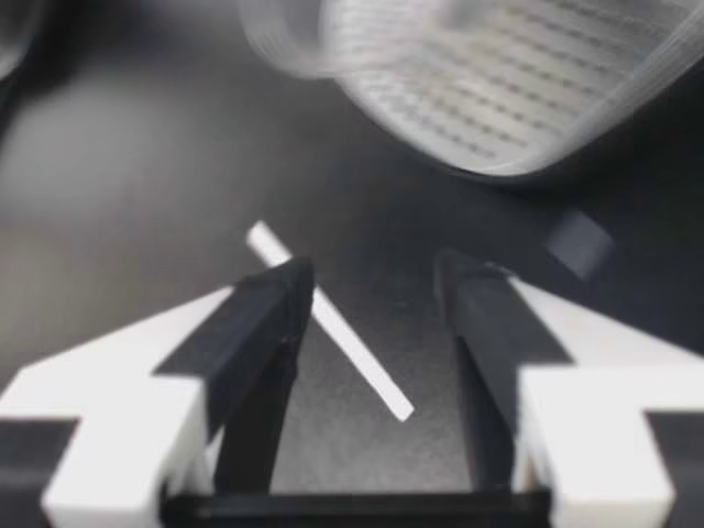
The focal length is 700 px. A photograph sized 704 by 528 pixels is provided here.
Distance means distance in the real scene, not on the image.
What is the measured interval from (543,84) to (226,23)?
24.7 cm

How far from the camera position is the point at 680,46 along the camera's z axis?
242 millimetres

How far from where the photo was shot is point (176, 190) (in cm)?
44.6

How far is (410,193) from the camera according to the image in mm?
337

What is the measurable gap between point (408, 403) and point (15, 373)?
0.338 m

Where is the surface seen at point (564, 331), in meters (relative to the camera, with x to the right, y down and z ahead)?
(0.024, 0.006, 0.078)

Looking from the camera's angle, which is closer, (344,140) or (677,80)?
(677,80)

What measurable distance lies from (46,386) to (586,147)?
0.780 ft

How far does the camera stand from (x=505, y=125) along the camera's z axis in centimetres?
28.0

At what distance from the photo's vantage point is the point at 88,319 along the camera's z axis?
0.472 m

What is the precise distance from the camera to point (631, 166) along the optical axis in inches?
10.81

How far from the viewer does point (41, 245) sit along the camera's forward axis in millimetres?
533

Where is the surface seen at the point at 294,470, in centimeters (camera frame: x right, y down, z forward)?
(-2.7, 9.6, 34.2)

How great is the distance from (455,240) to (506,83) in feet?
0.237

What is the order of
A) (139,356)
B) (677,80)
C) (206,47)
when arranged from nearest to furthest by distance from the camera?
(139,356) → (677,80) → (206,47)

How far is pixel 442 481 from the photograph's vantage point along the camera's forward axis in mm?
295

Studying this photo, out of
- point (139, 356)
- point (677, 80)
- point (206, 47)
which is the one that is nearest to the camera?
point (139, 356)

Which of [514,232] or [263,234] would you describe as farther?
[263,234]

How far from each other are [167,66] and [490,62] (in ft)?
0.881

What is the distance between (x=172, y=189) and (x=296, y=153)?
0.343 feet

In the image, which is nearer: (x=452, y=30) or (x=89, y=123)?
(x=452, y=30)

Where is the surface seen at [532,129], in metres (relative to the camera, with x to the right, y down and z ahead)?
(0.072, -0.056, 0.273)

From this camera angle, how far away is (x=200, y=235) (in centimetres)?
42.3
